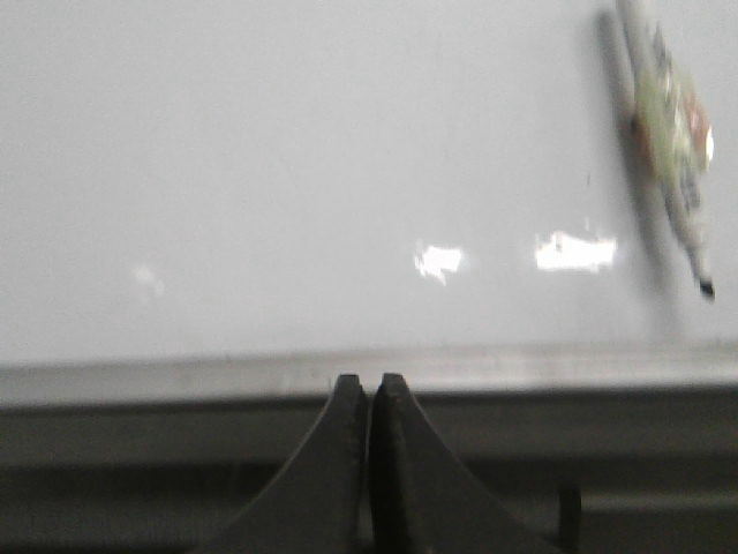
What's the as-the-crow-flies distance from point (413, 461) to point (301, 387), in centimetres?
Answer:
18.7
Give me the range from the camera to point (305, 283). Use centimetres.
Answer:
26.9
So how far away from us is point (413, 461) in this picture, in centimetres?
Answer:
8.1
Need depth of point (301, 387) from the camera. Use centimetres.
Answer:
26.2
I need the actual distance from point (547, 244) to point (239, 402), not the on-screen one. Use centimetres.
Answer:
15.9
